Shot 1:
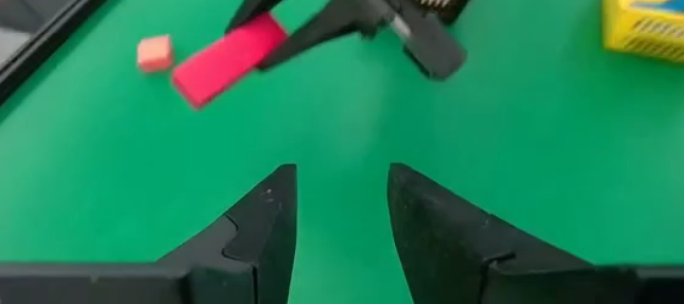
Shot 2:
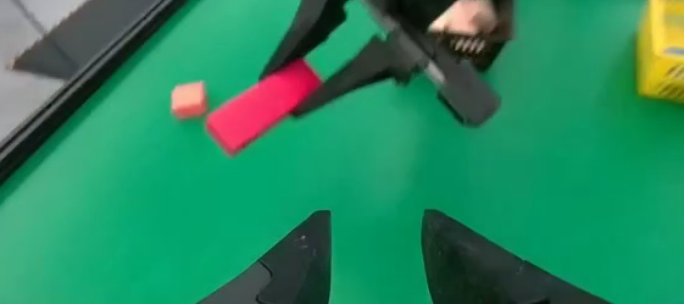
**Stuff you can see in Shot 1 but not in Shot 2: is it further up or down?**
down

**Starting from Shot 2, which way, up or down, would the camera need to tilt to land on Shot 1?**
down

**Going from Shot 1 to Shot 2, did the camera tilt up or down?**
up

